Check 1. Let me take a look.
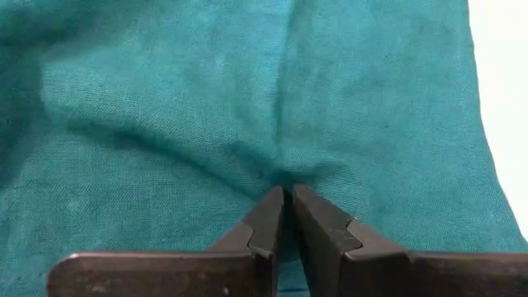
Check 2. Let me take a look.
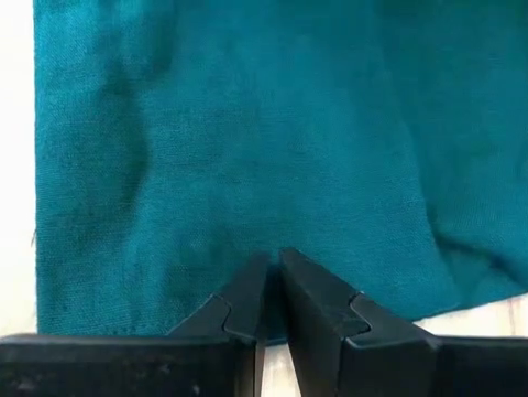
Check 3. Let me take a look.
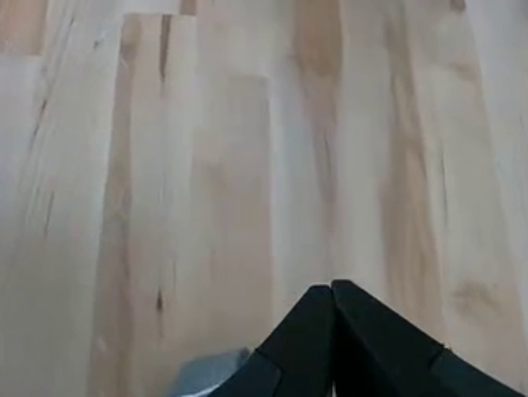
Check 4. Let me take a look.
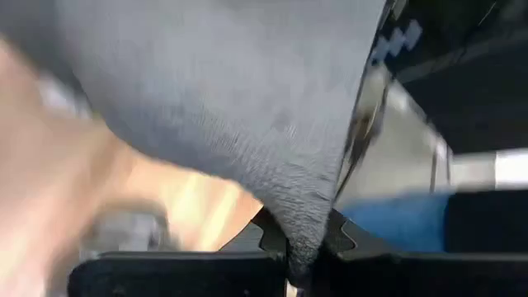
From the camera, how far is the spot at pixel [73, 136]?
21.7 cm

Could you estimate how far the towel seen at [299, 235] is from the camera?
7.1 cm

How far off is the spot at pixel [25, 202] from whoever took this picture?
19.5 cm

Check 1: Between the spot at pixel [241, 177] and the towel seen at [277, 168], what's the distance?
1.5 cm

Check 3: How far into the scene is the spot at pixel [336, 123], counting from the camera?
30.7 cm

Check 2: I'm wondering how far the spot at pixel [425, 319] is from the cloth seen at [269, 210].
6.1 cm

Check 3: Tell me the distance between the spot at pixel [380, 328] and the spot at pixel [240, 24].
27.8 cm

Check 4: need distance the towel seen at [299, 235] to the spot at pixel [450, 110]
255.5 cm

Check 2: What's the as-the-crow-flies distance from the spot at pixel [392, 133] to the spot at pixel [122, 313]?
10.3 cm

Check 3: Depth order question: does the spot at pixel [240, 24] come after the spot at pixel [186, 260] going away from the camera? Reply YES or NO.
YES

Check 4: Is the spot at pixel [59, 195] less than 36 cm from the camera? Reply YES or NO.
YES

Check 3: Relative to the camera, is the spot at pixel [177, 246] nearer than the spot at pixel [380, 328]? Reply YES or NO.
NO

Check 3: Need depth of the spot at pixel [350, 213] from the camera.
28.6 cm

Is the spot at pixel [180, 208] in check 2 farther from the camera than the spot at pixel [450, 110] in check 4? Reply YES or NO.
NO

